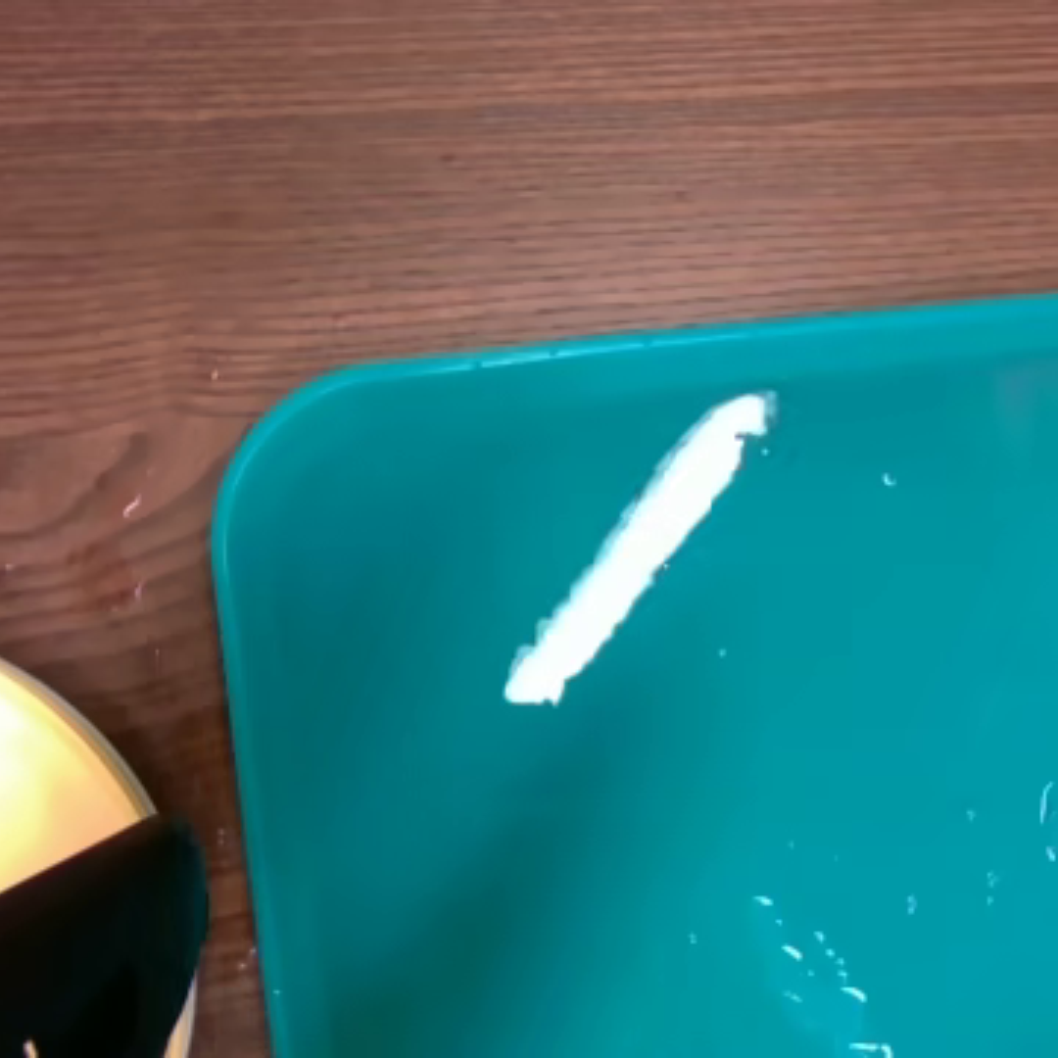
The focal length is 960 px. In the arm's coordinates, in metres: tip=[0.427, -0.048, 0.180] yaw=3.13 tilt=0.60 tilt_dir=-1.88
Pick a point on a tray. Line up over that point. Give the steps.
Tray: at (765, 627)
Going straight down, the gripper lands at: (535, 720)
Gap right in the picture: about 0.069 m
Gap up in the picture: about 0.027 m
Picture right, in the arm's axes = (cos(yaw), sin(yaw)) = (cos(3.13), sin(3.13)) = (-1.000, 0.012)
Picture up, in the arm's axes = (-sin(yaw), cos(yaw)) = (-0.012, -1.000)
Move = gap right * picture right + gap up * picture up = 0.069 * (-1.000, 0.012) + 0.027 * (-0.012, -1.000) = (-0.069, -0.026) m
Goal = tip + move = (0.427, -0.048) + (-0.069, -0.026) = (0.358, -0.074) m
Length of the move = sqrt((-0.069)^2 + (-0.026)^2) = 0.074 m
Lined up before the move (within 0.02 m)? 0.074 >= 0.02, so no
